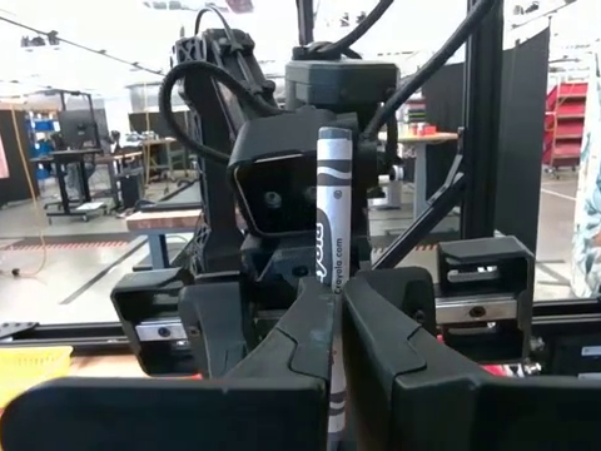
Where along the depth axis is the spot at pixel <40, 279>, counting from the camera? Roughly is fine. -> Approximately 336 cm.
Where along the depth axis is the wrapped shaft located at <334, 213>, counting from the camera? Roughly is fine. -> Approximately 11 cm.
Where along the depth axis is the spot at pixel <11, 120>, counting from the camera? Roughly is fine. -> Approximately 501 cm.
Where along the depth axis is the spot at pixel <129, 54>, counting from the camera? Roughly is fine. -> Approximately 502 cm.
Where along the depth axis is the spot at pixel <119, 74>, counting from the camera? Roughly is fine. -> Approximately 503 cm.
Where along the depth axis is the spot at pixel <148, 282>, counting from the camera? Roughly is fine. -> Approximately 19 cm.
